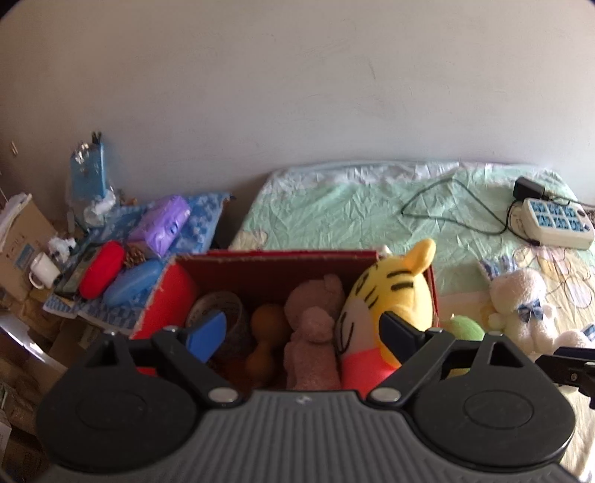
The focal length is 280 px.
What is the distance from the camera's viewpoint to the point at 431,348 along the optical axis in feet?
0.27

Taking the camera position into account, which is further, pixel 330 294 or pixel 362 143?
pixel 362 143

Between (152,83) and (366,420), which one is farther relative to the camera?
(152,83)

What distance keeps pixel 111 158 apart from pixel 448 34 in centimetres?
101.2

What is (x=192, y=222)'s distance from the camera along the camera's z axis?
60.3 cm

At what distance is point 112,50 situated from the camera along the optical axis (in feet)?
1.50

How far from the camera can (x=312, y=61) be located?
0.47 m

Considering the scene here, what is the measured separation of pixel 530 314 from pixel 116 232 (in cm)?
96.1

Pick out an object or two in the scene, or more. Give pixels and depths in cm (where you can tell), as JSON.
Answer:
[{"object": "white power strip", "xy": [553, 219]}, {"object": "red box", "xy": [283, 256], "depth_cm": 27.7}, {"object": "red ball", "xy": [103, 270], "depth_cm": 48.2}, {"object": "brown dumbbell-shaped toy", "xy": [263, 334], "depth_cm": 30.5}, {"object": "tape roll", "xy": [219, 305]}, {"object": "green plush", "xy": [465, 327], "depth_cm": 23.3}]

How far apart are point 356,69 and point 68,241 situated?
98.6cm

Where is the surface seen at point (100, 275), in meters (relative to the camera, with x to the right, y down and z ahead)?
(-0.443, 0.061, 0.475)

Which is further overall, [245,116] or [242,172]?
[242,172]

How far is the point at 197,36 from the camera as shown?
1.472ft

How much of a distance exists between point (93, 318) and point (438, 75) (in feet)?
2.90

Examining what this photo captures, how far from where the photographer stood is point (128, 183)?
2.608 feet

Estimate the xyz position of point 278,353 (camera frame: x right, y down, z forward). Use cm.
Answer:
(-3.3, 12.4, 30.9)

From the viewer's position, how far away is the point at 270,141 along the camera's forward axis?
0.62 m

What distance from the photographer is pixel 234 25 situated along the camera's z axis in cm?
42.8
